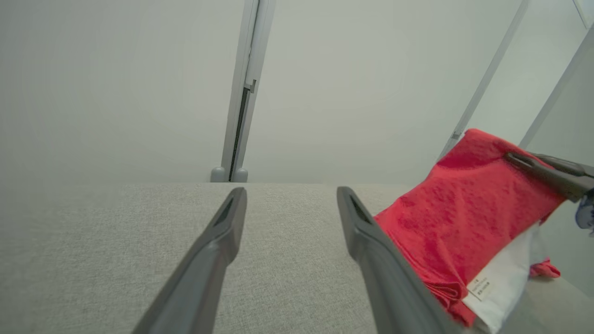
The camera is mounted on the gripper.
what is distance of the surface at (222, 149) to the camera 25.5 inches
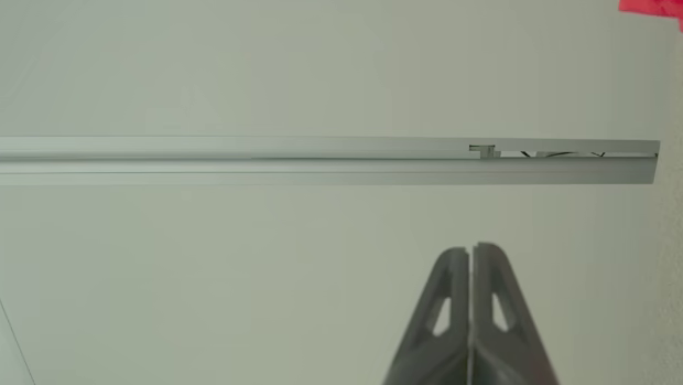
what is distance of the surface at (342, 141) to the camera 29.9 inches
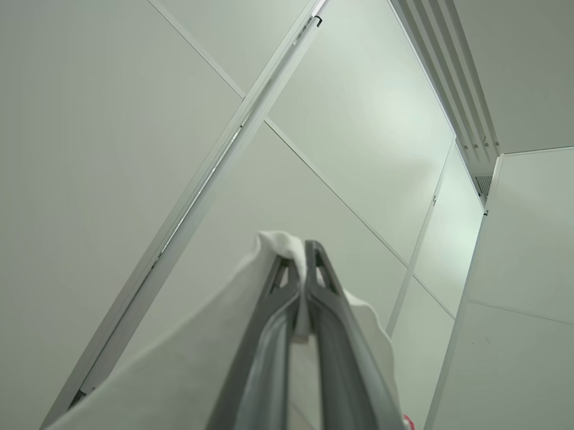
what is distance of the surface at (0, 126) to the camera 19.6 inches
